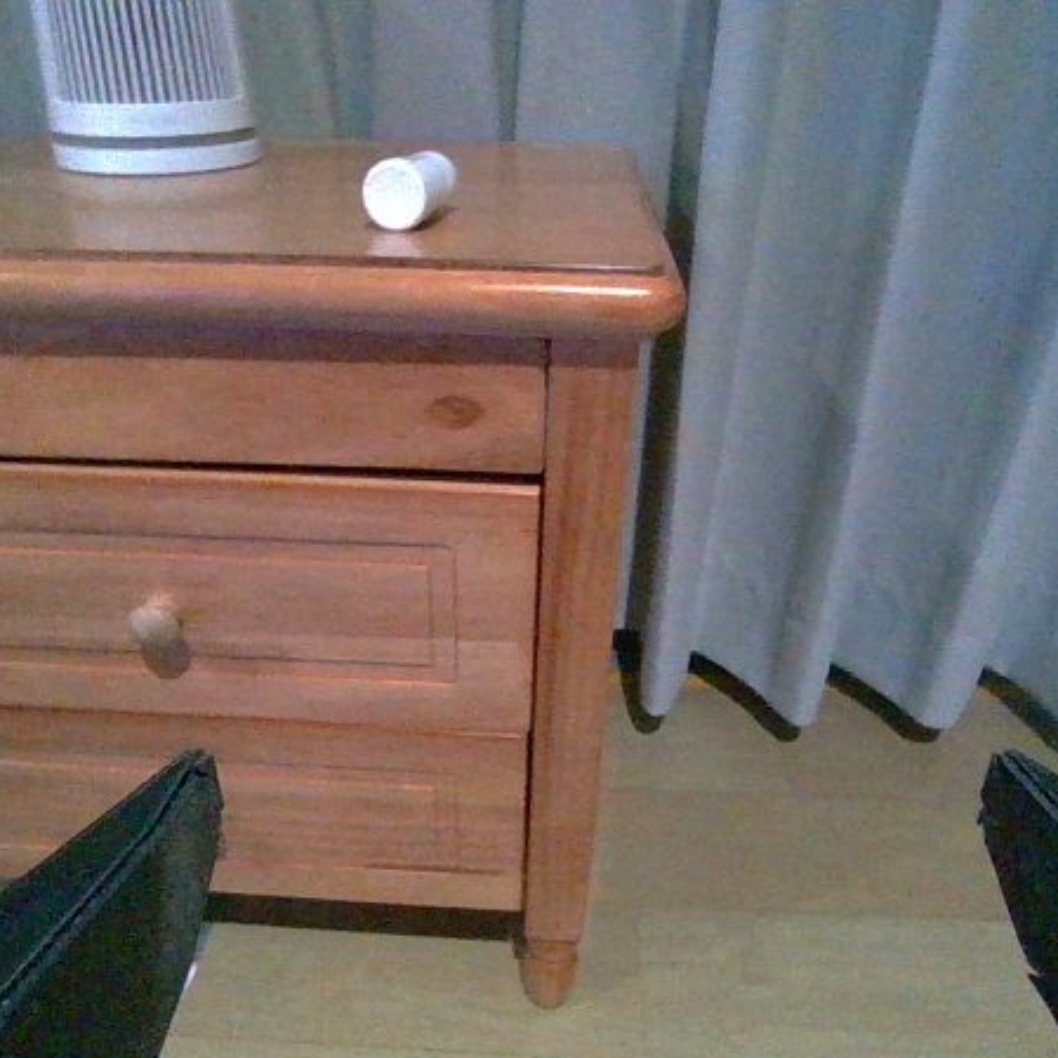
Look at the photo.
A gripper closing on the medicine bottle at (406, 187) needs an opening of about 2.9 cm.
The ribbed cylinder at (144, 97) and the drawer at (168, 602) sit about 31.1 cm from each other.
